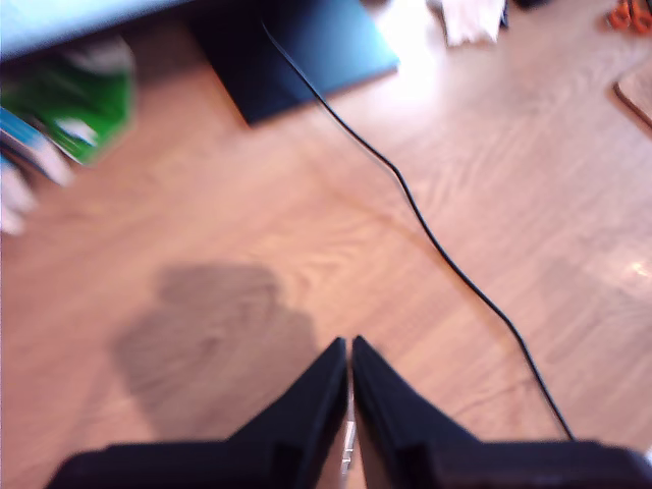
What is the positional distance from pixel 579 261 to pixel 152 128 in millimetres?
421

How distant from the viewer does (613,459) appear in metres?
0.054

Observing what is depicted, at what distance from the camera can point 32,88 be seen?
41.5cm

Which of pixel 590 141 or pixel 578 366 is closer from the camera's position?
pixel 578 366

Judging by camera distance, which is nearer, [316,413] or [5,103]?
[316,413]

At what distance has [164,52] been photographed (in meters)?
0.473

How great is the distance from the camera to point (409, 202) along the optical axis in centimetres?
43.9

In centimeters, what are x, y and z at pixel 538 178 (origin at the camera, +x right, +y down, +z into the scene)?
(20.1, -7.5, 46.3)

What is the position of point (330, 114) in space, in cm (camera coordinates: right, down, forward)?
(-0.7, -14.1, 46.7)

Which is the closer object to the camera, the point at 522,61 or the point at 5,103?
the point at 5,103

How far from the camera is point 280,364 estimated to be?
14.64 inches

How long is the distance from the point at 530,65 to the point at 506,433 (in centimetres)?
39.3

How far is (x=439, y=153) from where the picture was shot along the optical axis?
0.463m

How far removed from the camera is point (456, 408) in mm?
372

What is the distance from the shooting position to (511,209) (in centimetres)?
44.7

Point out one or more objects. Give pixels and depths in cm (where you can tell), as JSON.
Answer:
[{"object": "green packet", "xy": [82, 97], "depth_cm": 42.2}, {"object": "black cable", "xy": [428, 229]}, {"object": "bare table", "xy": [306, 234], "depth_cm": 41.6}]

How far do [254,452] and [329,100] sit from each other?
1.492ft

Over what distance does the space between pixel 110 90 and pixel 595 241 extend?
0.475m
